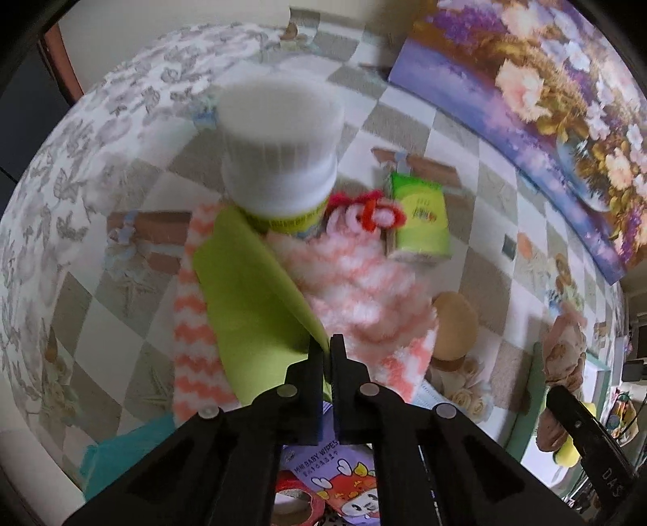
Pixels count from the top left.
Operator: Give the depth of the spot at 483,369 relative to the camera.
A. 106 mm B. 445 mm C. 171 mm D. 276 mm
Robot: C.
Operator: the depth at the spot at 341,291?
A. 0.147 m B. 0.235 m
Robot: A.
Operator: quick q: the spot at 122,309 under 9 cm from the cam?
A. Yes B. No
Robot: B.
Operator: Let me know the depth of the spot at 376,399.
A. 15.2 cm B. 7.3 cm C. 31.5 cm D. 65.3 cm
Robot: B.
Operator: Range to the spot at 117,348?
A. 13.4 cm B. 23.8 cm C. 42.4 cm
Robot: A.
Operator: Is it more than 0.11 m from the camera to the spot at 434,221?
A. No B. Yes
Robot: B.
